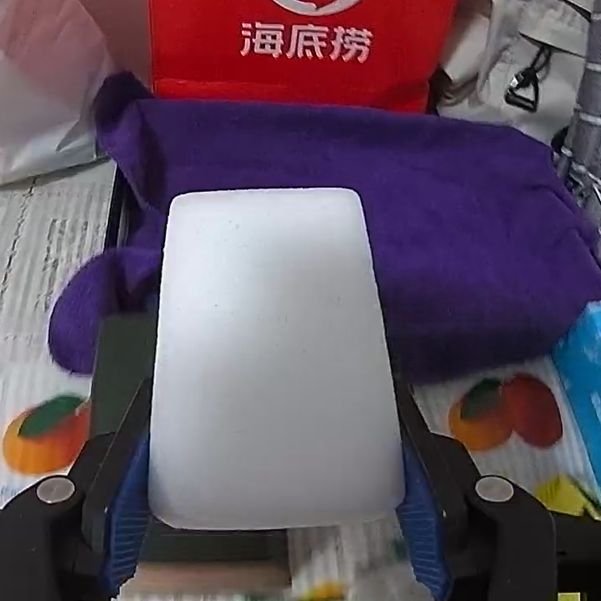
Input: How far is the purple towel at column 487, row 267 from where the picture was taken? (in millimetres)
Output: The purple towel at column 487, row 267 sits about 343 mm away.
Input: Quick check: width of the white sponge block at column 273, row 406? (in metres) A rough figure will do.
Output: It's about 0.05 m across.
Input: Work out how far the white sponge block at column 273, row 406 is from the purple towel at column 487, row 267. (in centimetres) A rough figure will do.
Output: They're about 29 cm apart.
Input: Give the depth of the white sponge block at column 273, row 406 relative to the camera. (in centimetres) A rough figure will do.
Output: Looks like 10 cm.
